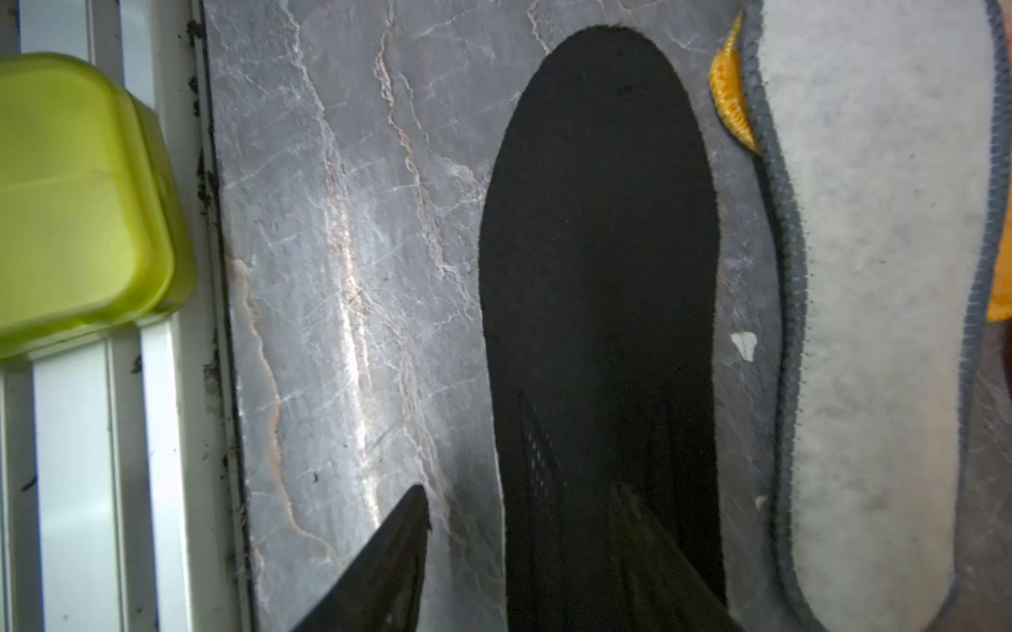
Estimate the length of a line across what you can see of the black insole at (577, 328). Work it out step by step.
Real size ≈ 7.8 cm
Edge pixels: (484, 330), (712, 326)
Size in pixels = √((712 - 484)² + (330 - 326)²) = 228 px
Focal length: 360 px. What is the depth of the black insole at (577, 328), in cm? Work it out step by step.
Depth = focal length × real size / size in pixels = 360 × 7.8 / 228 = 12.3 cm
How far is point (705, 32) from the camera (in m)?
0.137
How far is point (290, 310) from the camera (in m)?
0.115
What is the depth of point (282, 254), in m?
0.117
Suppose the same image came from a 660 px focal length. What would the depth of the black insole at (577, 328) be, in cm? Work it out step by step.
Depth = focal length × real size / size in pixels = 660 × 7.8 / 228 = 22.6 cm
